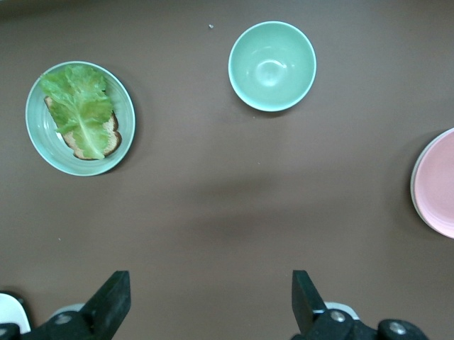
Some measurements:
(1) To pick up the green bowl at (272, 60), how wide is it across? [centimetres] Roughly is fine.
Solution: 13
(2) Checking: how far is the pink plate from my camera right now? [centimetres] Roughly is fine.
Solution: 47
